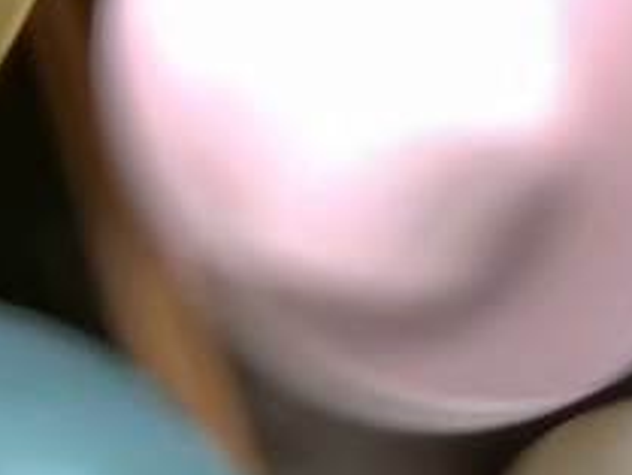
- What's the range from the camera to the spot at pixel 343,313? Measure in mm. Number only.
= 205
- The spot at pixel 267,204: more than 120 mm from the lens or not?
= Yes
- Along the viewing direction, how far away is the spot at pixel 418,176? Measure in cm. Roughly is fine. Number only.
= 22
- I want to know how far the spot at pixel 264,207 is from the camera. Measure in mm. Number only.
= 203
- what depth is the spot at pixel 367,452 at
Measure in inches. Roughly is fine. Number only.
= 8
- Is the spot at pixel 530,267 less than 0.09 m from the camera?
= No
